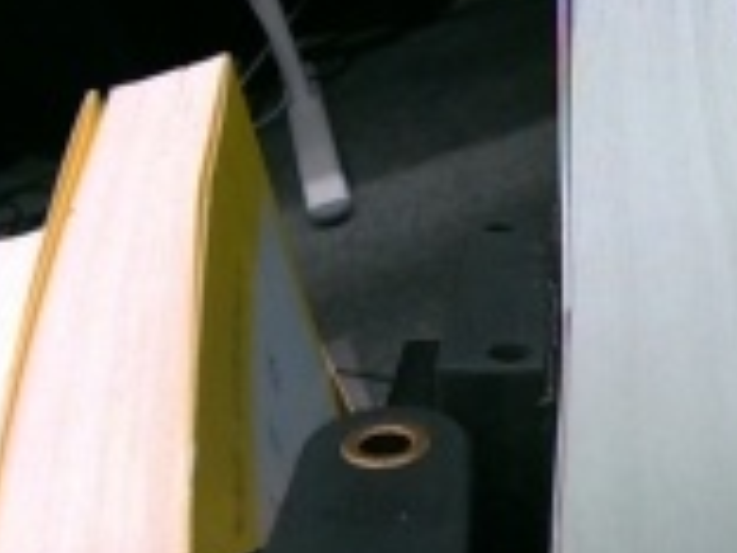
Query: Along the viewing direction, how far away is the yellow book near (144, 314)?
Result: ~4.8 inches
Query: Along the viewing direction, how far away is the spot at pixel (21, 389)?
Result: ~4.6 inches
Query: Along the viewing direction, how far away is the spot at pixel (290, 191)?
Result: ~70.1 inches
